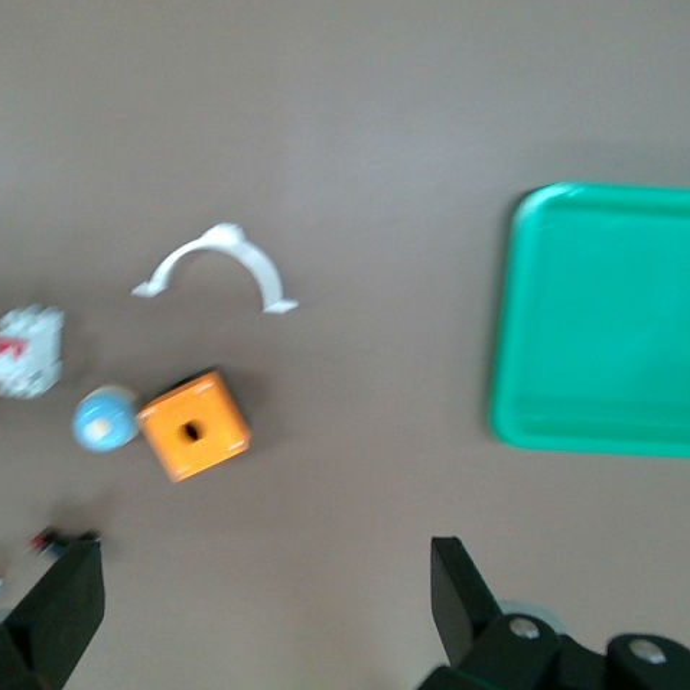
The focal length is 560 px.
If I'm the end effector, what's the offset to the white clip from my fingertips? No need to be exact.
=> left: 6 centimeters / up: 12 centimeters / forward: 40 centimeters
